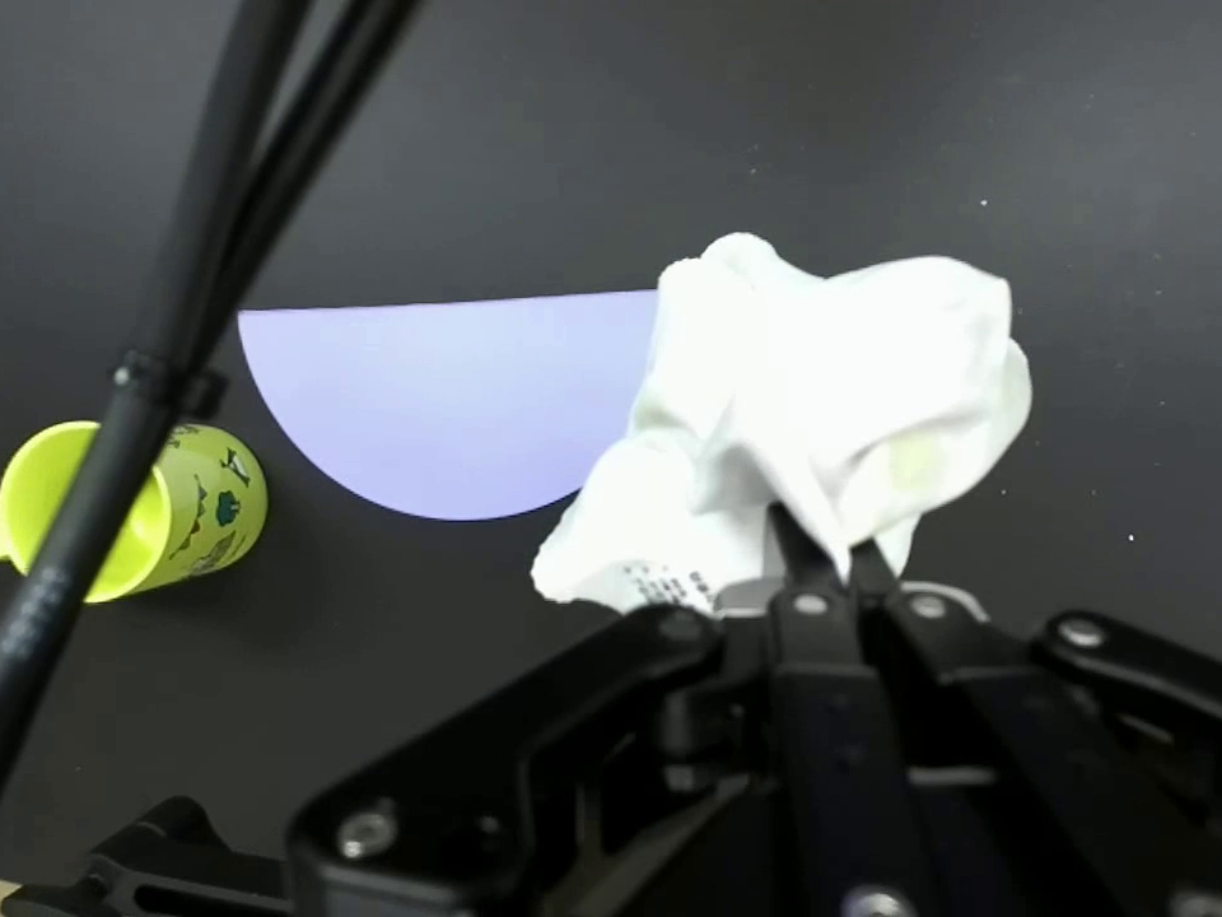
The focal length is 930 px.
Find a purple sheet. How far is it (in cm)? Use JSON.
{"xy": [449, 403], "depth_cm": 51.5}
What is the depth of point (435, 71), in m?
0.512
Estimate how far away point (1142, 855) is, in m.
0.075
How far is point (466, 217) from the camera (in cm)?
51.2
